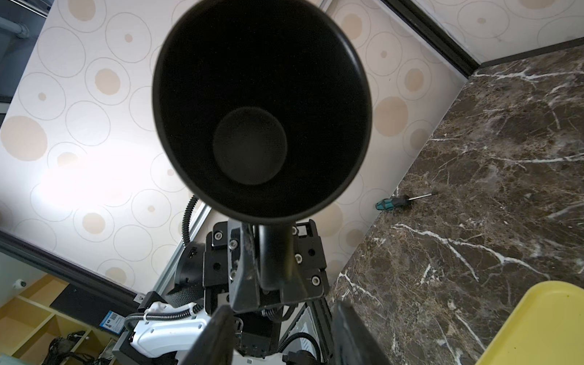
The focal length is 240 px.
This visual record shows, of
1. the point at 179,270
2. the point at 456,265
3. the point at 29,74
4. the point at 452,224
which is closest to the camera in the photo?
the point at 179,270

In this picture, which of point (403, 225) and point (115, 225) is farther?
point (115, 225)

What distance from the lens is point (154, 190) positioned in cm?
65.3

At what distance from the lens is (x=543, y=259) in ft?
1.11

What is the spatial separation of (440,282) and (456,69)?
557mm

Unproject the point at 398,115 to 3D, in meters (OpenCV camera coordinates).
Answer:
(0.306, -0.180, 0.706)

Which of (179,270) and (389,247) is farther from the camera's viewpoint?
(389,247)

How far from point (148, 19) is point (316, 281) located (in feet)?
2.24

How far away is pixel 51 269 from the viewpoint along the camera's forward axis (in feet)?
2.07

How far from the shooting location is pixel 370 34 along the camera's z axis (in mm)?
648

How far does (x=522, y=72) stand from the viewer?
51.3 cm

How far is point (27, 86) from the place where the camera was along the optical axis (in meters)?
0.56

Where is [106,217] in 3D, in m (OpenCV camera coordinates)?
(-0.508, 0.089, 0.649)

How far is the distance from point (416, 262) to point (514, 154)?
0.830 feet

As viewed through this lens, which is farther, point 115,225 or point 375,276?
point 115,225

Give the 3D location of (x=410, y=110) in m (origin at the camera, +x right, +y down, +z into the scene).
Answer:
(0.342, -0.195, 0.708)

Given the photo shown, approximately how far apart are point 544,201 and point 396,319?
0.992 ft

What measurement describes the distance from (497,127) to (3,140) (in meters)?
1.13

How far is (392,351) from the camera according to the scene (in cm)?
46.2

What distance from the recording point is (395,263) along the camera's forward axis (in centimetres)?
55.6

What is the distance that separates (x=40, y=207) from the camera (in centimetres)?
62.1

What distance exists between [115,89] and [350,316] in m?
0.73

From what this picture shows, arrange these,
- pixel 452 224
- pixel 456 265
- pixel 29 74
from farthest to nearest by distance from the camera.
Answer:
pixel 29 74 > pixel 452 224 > pixel 456 265
